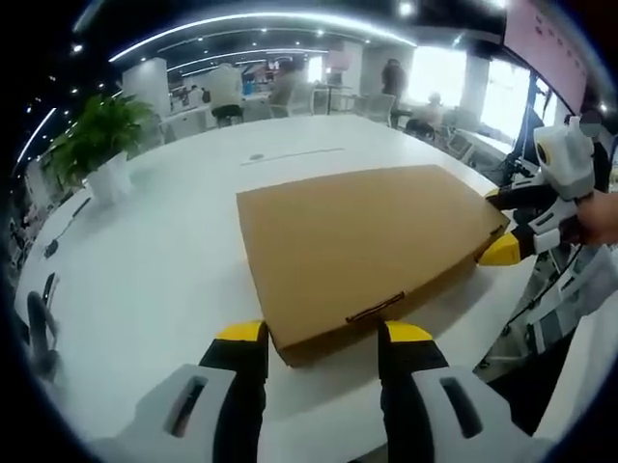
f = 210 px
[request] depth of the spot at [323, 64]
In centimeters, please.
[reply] Close to 268 centimeters.
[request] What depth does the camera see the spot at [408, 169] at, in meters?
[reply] Estimated at 0.24 meters.
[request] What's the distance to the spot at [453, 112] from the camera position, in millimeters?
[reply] 2610 millimeters from the camera.
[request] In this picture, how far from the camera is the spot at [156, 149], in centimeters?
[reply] 72 centimeters from the camera.
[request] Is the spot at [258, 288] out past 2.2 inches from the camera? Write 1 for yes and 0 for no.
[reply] 1
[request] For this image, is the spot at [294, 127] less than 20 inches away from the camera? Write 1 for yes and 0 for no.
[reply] 0
